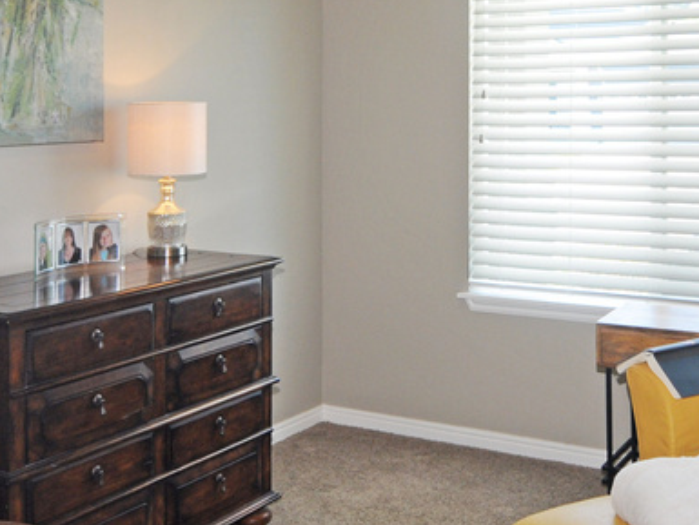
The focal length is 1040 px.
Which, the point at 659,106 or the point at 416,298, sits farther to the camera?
the point at 416,298

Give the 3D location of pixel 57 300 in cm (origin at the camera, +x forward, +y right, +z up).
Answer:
(306, -80, -10)

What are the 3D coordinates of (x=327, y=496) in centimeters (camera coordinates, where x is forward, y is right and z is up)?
(402, -6, -86)

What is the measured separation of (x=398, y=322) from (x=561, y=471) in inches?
39.4

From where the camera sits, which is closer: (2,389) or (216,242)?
(2,389)

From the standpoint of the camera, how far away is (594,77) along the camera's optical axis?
4.08m

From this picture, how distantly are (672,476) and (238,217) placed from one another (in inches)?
96.2

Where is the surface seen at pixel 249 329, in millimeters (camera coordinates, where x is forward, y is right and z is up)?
(3707, -330, -222)

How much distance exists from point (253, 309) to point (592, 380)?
1432 mm

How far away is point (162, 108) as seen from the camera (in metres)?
3.65

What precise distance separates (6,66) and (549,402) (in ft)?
7.94

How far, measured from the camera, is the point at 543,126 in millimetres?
4257

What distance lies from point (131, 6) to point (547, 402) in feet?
7.42

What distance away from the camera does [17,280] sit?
3425 millimetres

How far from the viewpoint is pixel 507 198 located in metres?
4.40

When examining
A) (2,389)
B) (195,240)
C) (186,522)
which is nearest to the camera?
(2,389)

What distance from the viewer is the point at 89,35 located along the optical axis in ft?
12.4

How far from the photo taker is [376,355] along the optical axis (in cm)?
480

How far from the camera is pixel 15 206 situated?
3.63m

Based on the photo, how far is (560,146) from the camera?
4.22 m

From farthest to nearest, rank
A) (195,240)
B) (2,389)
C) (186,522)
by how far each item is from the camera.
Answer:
(195,240) → (186,522) → (2,389)

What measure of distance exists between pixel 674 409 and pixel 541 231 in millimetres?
1543

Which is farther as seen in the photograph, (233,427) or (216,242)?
(216,242)
